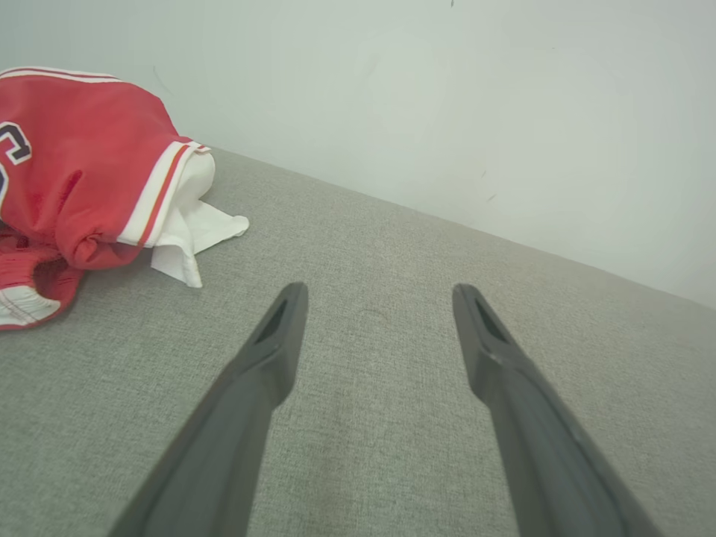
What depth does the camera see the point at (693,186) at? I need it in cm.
61.2 cm
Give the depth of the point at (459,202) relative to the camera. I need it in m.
0.658 m
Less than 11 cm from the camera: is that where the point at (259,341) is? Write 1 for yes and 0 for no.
1
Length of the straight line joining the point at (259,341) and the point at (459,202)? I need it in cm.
62.5 cm
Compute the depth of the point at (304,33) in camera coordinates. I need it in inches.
21.3 in
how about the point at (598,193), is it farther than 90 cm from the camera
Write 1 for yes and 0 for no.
0
